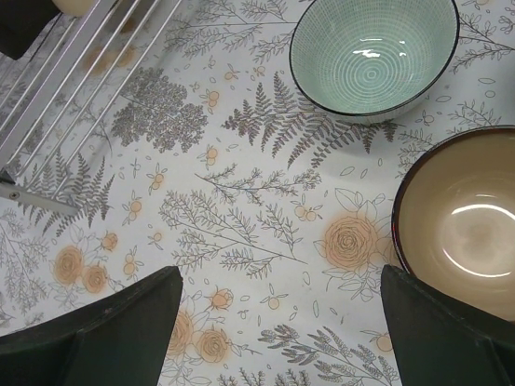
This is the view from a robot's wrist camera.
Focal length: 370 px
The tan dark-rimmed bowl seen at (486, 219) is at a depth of 24.3 centimetres.
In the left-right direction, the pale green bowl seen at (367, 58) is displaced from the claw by 6.7 centimetres right.
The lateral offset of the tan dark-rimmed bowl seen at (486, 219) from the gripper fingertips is 13.7 centimetres right.
